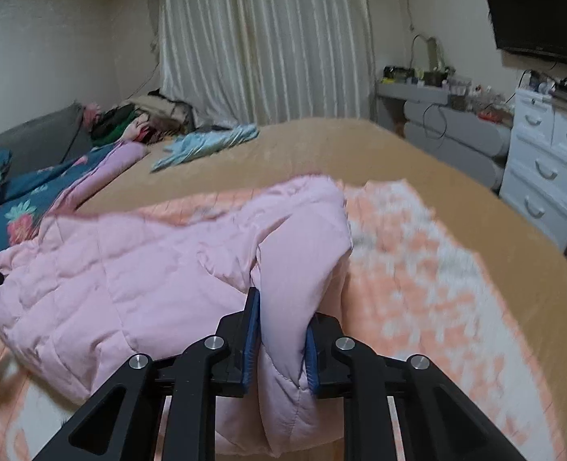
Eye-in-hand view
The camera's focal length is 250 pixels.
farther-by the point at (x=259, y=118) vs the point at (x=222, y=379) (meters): 2.386
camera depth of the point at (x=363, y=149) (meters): 0.817
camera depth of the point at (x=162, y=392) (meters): 0.058
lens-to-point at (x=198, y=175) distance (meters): 0.784
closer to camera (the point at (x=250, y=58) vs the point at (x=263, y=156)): point at (x=263, y=156)
